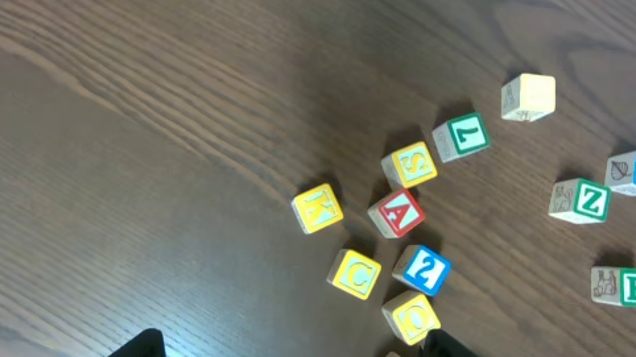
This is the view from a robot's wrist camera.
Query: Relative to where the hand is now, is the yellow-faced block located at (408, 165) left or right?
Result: right
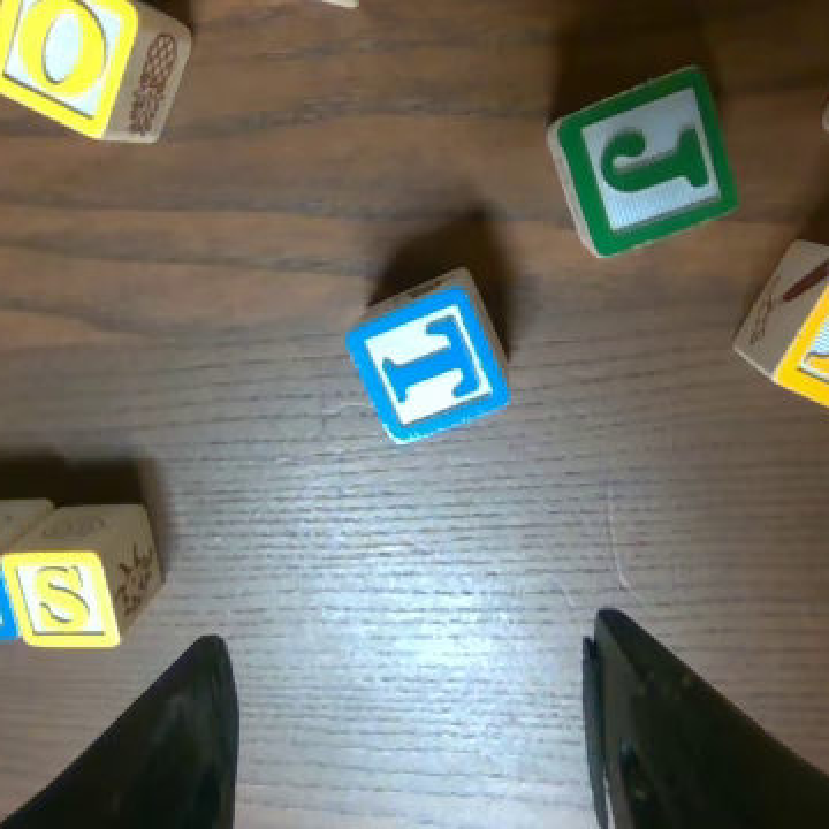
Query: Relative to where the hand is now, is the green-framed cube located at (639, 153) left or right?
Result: right
